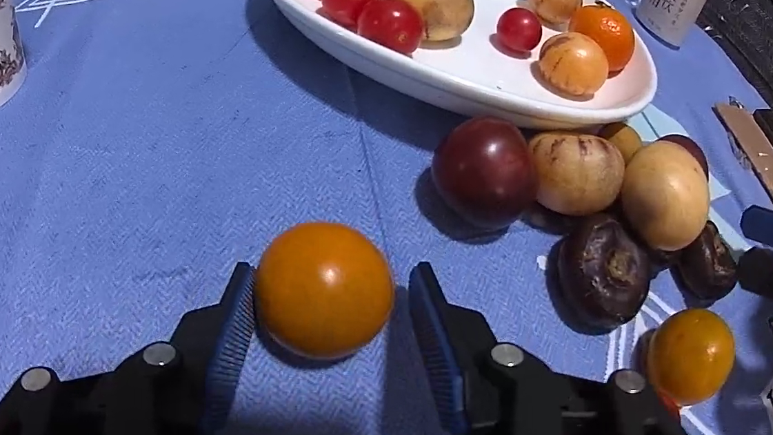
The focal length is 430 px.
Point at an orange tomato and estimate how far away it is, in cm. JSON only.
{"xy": [323, 286], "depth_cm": 9.9}
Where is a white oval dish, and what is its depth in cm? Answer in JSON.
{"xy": [477, 92], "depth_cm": 14.5}
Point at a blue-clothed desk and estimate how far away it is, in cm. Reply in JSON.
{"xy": [63, 199], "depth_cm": 13.8}
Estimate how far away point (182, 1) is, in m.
0.239
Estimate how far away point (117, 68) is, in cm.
19.1
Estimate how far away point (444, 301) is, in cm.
9.8
